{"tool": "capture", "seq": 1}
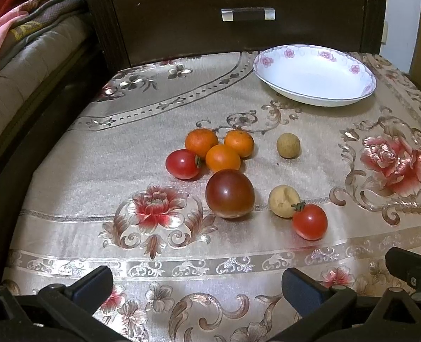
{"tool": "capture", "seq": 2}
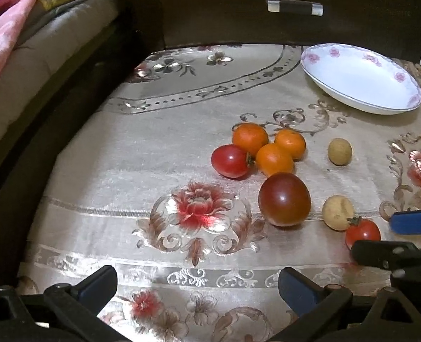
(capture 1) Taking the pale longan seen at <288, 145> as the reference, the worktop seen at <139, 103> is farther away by 0.115 m.
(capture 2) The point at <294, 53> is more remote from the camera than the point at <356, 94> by 0.086 m.
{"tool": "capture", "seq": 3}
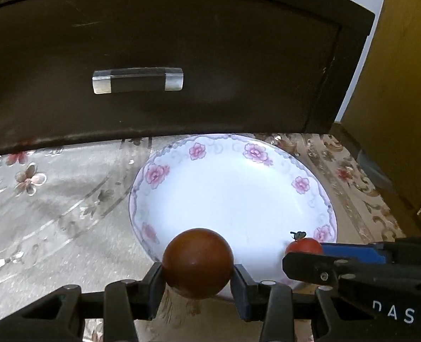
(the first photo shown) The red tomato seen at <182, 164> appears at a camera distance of 0.246 m.
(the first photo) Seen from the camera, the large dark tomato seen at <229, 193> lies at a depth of 0.202 m.
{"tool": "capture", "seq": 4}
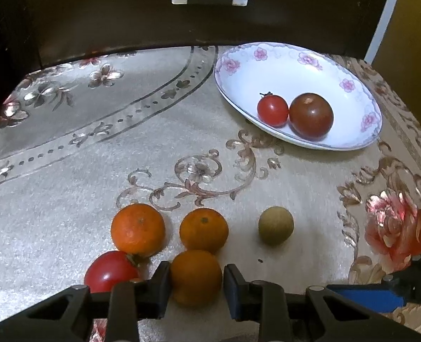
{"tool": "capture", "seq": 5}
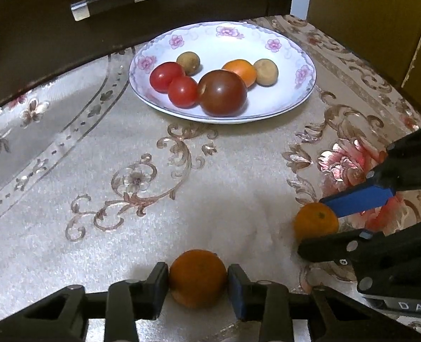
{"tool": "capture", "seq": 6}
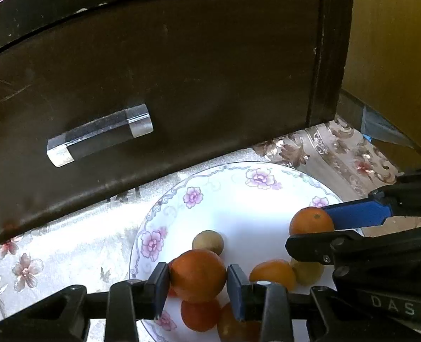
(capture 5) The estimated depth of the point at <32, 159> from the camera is 0.216 m.
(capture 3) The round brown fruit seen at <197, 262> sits 0.124 m from the camera.
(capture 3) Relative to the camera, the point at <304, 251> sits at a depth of 0.149 m.
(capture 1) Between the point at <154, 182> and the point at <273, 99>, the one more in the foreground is the point at <154, 182>.
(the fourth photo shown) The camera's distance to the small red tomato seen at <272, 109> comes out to 0.226 m.
